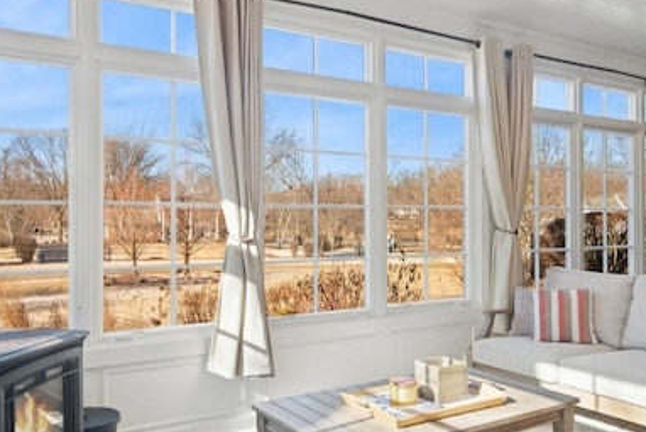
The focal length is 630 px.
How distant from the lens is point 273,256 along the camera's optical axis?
3.90m

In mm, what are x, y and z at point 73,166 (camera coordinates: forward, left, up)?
(3248, 1306, 256)

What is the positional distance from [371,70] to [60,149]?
208cm

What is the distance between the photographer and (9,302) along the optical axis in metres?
3.16

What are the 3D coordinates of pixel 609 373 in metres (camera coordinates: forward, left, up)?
(3.47, -1.56, -0.86)

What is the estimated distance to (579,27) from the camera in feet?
16.4

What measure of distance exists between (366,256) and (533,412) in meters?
1.90

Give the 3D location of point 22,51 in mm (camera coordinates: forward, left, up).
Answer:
(3108, 1508, 823)

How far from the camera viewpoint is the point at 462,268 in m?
4.79

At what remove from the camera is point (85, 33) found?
3.27 meters

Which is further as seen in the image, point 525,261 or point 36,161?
point 525,261

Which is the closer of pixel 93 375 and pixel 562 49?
pixel 93 375

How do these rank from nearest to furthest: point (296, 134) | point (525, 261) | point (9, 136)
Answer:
1. point (9, 136)
2. point (296, 134)
3. point (525, 261)

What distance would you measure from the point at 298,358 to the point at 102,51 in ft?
6.98

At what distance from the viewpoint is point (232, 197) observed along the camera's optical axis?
346cm

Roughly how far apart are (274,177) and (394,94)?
3.54ft

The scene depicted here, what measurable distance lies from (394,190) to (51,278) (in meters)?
2.30

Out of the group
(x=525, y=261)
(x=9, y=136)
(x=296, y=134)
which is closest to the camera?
(x=9, y=136)

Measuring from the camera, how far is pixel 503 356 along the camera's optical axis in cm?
403

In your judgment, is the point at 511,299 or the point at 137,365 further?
the point at 511,299

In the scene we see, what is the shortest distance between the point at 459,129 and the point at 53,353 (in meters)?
3.34

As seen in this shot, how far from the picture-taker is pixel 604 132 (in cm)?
565

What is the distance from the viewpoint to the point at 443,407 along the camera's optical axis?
8.28 feet
